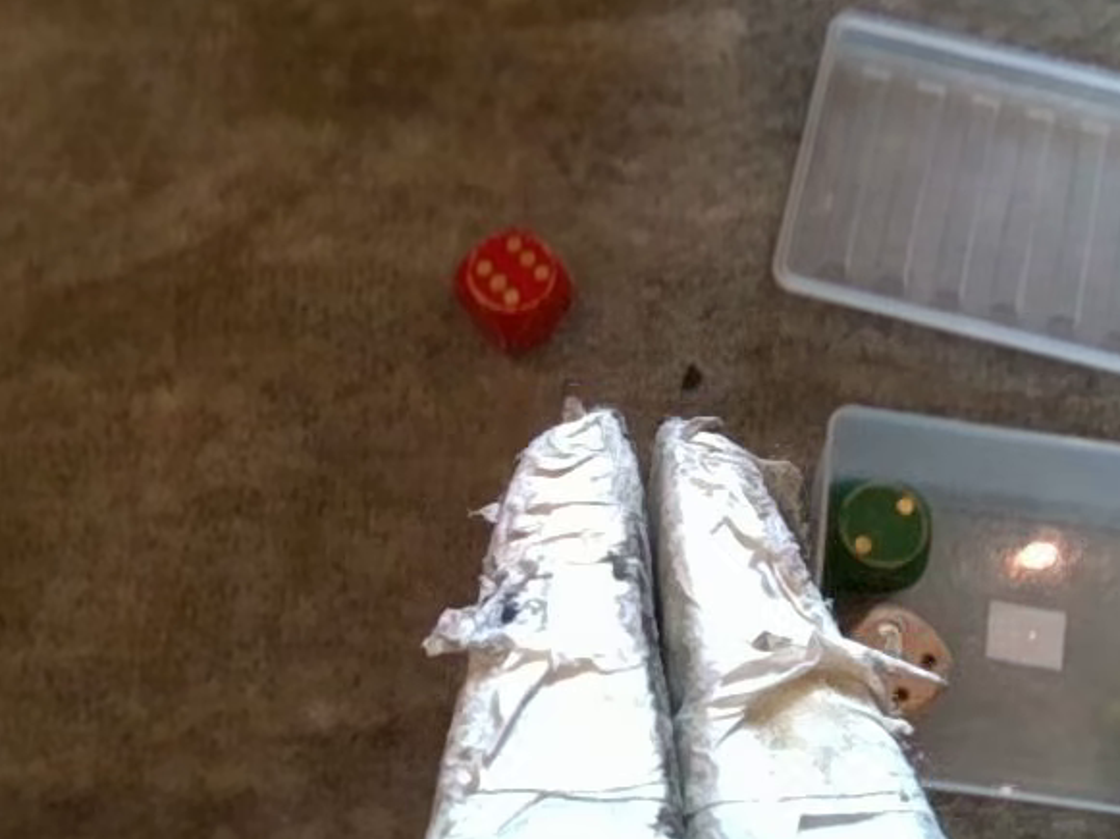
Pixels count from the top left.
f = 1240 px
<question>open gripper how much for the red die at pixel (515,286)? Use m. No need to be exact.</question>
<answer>0.06 m</answer>
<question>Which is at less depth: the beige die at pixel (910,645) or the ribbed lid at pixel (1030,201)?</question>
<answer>The beige die</answer>
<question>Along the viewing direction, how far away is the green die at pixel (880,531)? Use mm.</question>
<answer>617 mm</answer>
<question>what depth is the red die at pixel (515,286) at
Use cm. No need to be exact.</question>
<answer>66 cm</answer>
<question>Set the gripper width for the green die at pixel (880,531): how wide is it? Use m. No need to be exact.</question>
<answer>0.05 m</answer>
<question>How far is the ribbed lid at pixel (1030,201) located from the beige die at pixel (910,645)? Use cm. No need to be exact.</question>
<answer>29 cm</answer>
